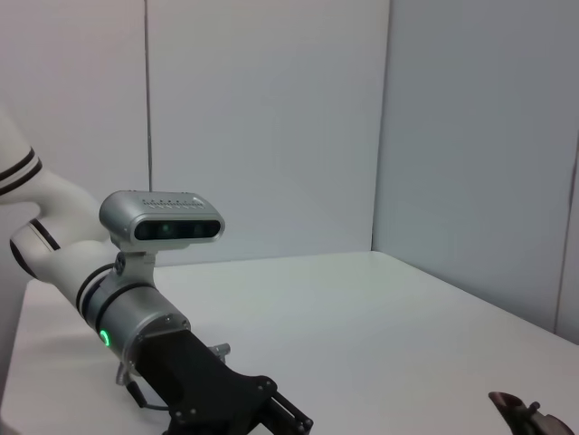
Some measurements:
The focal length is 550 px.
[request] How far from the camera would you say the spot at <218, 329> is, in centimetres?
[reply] 64.4cm.
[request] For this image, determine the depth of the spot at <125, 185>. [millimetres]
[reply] That's 829mm.
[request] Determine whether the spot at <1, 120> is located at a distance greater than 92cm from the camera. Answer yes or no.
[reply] No
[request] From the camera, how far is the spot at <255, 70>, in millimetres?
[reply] About 859mm.
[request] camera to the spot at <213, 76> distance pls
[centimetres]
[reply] Somewhere near 83.7cm.
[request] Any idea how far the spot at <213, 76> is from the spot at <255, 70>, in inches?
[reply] approx 2.7in
